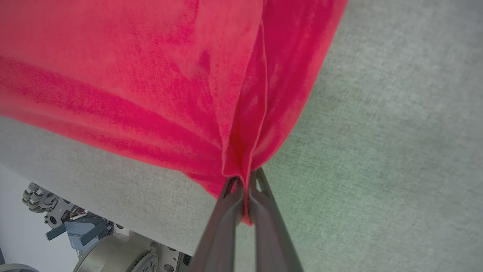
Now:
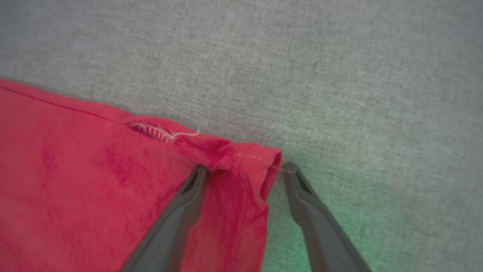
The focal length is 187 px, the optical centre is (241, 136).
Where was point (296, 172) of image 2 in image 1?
moved
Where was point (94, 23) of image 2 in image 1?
out of view
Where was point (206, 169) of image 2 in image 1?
moved
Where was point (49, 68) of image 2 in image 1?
out of view
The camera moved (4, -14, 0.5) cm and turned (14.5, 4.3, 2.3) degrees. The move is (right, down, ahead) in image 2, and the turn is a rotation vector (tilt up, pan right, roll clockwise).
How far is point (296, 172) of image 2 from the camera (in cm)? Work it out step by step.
Match in image 1: it moved, so can't triangulate
Estimated depth: about 8.7 cm
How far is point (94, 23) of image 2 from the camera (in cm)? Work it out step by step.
Match in image 1: out of view, so can't triangulate
Estimated depth: about 10.9 cm
